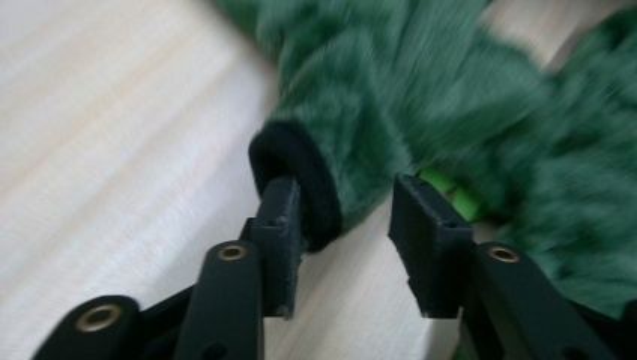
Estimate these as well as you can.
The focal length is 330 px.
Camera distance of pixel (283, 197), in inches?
3.3 in
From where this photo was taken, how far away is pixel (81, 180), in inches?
5.5 in
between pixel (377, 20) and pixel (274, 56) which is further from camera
pixel (274, 56)
